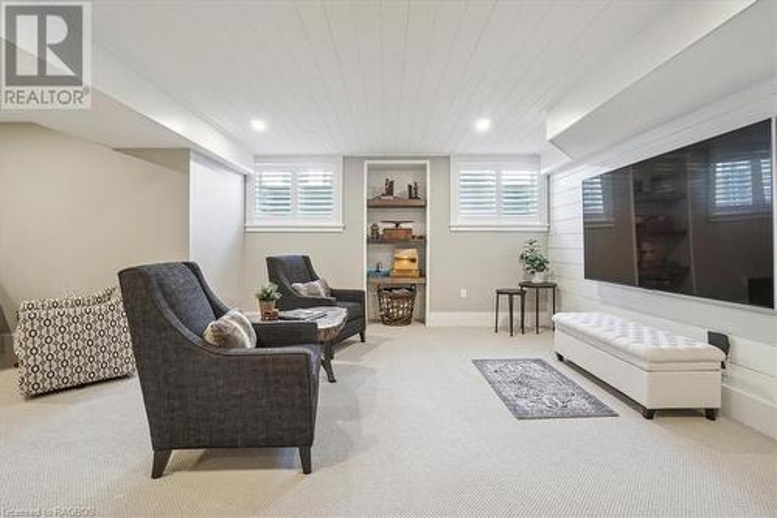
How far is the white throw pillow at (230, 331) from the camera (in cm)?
209.0
